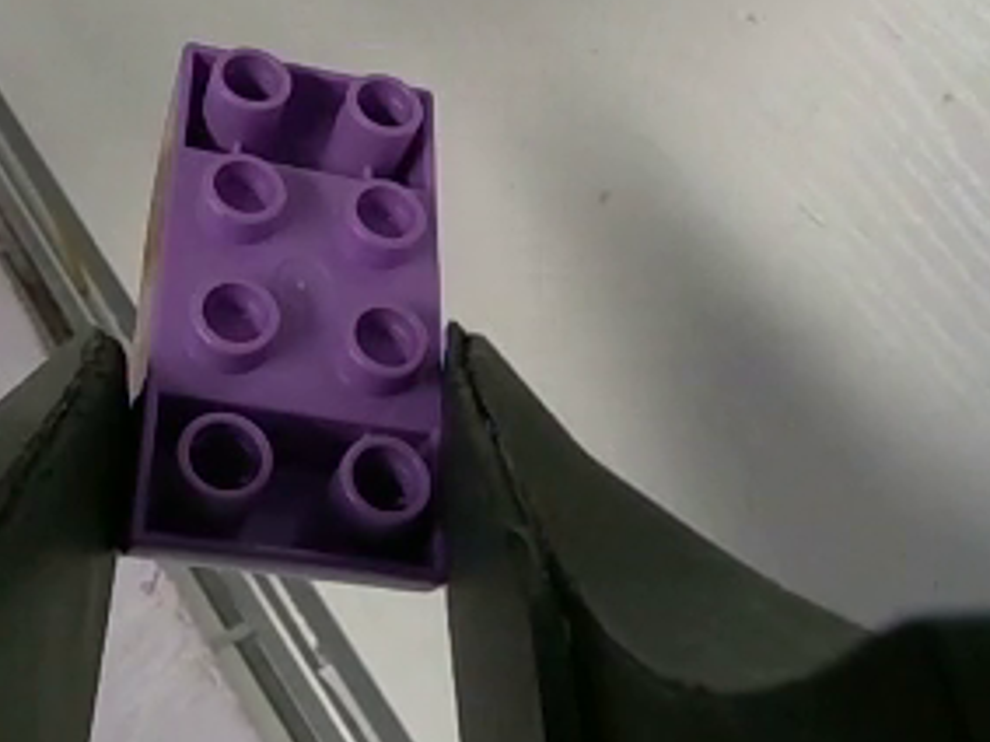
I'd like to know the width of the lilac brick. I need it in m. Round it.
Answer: 0.03 m.
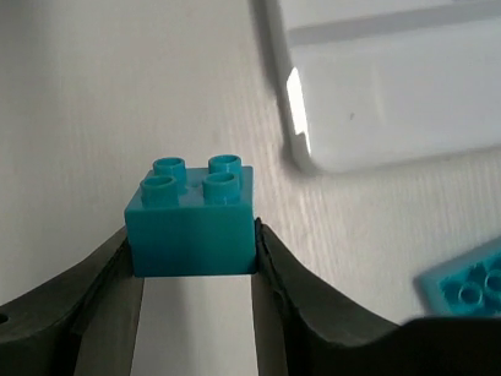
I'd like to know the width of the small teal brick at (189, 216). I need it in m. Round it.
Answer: 0.03 m.
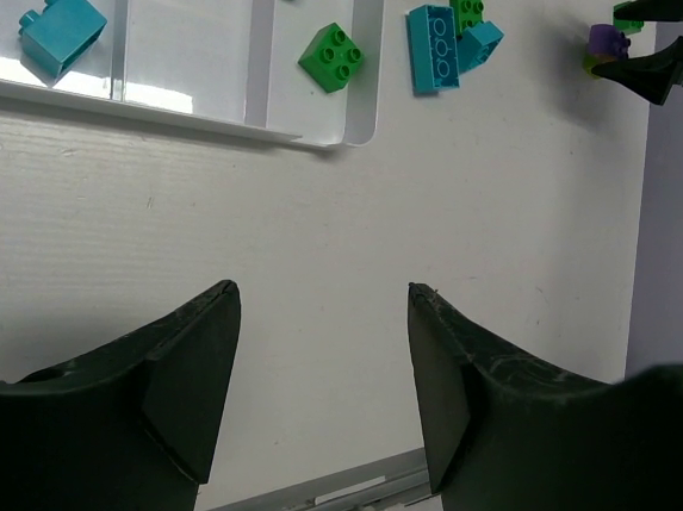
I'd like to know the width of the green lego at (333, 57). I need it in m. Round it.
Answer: 0.04 m.
